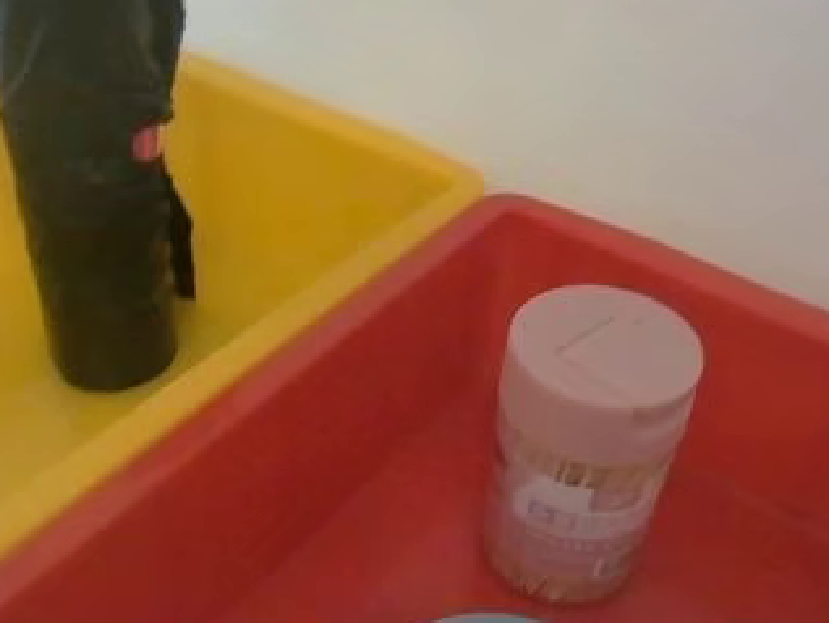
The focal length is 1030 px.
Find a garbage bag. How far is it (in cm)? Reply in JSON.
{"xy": [82, 3], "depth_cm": 26.4}
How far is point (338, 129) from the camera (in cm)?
36.0
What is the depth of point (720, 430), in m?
0.324
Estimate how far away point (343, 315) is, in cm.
28.3
